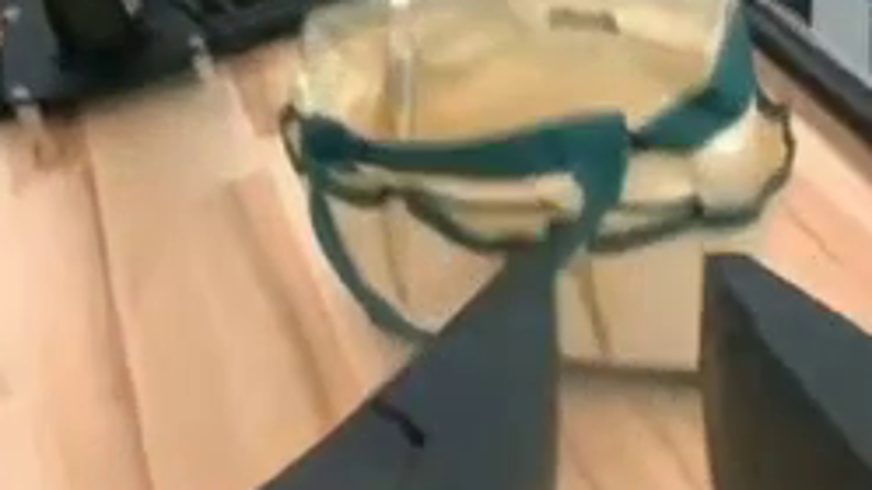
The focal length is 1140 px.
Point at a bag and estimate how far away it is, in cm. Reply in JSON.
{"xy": [572, 47], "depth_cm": 51.7}
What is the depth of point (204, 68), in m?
0.72
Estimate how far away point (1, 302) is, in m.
0.57
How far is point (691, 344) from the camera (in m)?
0.47
